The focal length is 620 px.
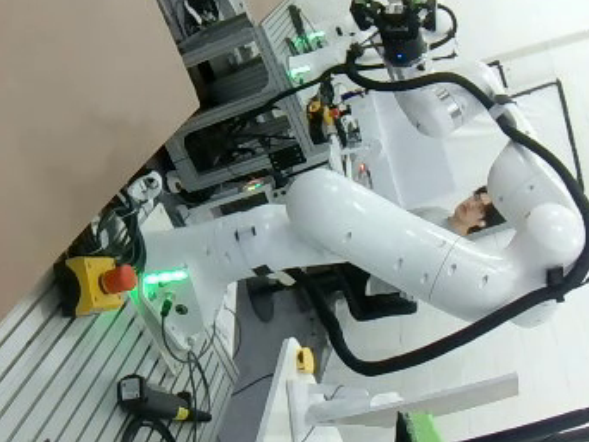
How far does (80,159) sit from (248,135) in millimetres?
2552

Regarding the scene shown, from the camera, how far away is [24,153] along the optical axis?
617 millimetres

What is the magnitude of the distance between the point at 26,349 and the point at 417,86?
800 mm

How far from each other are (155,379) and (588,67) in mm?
4010

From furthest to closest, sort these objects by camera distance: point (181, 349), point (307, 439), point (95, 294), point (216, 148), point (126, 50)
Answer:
point (216, 148) → point (307, 439) → point (181, 349) → point (126, 50) → point (95, 294)

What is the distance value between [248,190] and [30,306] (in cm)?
247.8

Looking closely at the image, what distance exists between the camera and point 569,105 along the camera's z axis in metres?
4.10

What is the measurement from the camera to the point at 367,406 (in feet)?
3.42

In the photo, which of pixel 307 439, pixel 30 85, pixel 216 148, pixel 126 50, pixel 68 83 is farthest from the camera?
pixel 216 148

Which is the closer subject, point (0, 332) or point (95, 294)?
point (0, 332)

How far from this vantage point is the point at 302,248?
0.97 metres

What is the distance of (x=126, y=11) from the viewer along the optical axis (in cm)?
95.7

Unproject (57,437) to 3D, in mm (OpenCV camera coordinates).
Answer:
(-303, 281, 729)

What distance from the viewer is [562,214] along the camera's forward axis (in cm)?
84.1

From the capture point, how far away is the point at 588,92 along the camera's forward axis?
4034mm

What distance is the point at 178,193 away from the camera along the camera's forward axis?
3.24 meters

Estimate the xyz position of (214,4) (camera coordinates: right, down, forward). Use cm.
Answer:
(-51.8, -149.6, 408.0)

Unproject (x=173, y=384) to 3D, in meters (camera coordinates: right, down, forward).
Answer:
(-0.207, 0.283, 1.035)

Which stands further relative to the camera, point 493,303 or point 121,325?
point 121,325

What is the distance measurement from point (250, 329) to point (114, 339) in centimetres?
272.2

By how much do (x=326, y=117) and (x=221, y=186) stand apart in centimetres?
67.1

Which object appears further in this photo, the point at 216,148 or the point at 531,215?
the point at 216,148

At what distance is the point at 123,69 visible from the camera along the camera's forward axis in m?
0.89
